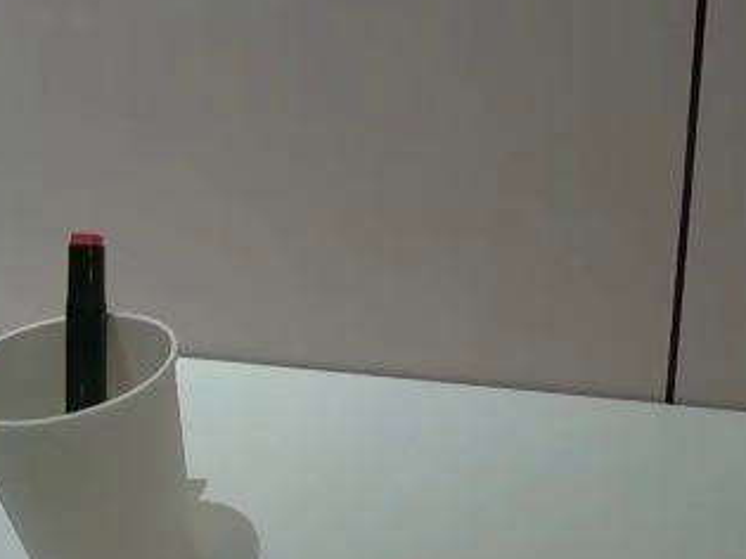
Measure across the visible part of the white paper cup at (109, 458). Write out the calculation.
Physical span ≈ 7.5 cm
Endpoints: (8, 514), (180, 420)
Span in pixels = √((180 - 8)² + (514 - 420)²) = 196 px
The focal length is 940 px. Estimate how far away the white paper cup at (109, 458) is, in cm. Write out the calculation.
Distance = focal length × physical span / span in pixels = 940 × 7.5 / 196 = 36.0 cm
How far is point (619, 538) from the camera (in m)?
0.44
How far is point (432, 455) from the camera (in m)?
0.50
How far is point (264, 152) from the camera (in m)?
0.52
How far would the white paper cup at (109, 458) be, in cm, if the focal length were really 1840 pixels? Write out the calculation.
Distance = focal length × physical span / span in pixels = 1840 × 7.5 / 196 = 70.4 cm
